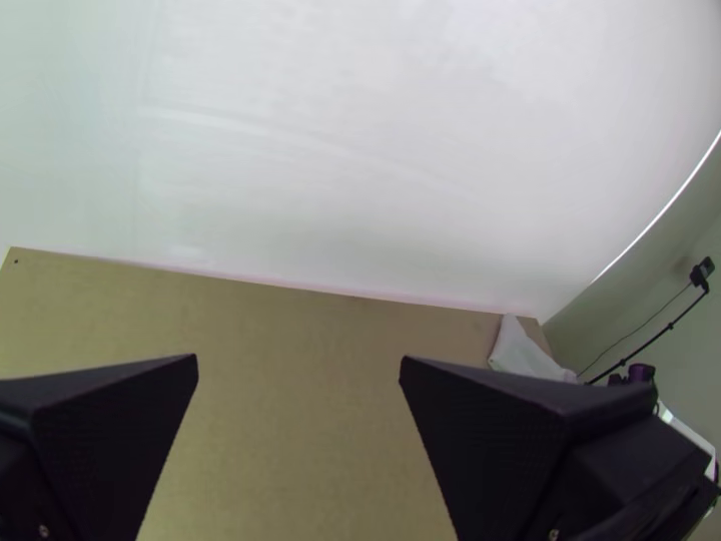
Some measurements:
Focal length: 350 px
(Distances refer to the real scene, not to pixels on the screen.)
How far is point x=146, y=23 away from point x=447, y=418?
Around 37.5 cm.
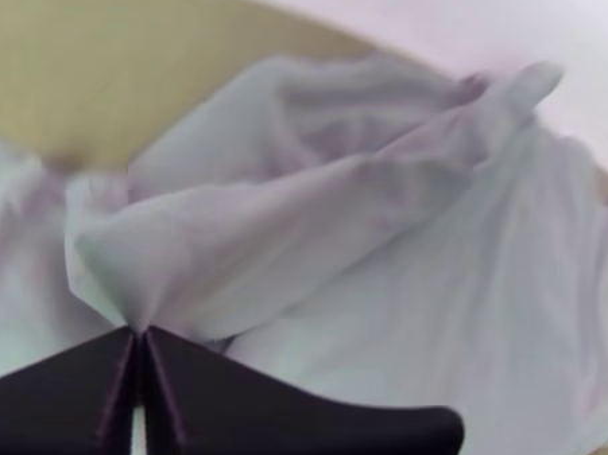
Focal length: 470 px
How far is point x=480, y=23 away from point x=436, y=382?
Around 26.7 cm.
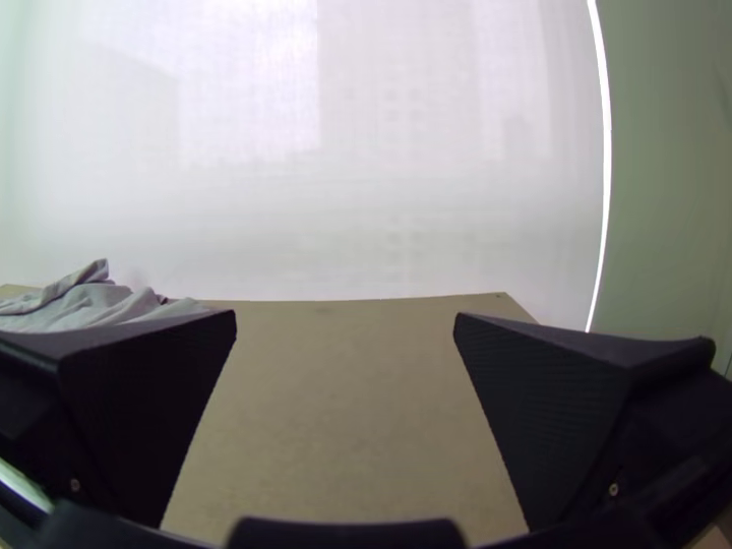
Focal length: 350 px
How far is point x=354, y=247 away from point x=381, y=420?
Around 33.7 cm.
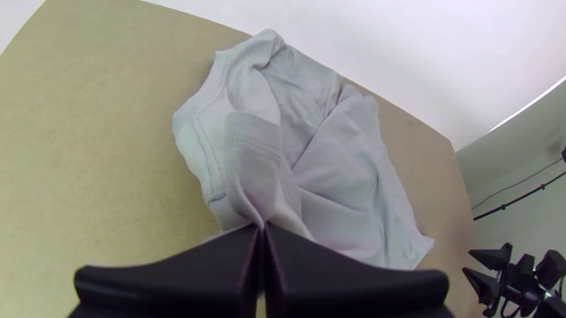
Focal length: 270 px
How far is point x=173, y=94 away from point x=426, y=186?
Around 59.5 cm.
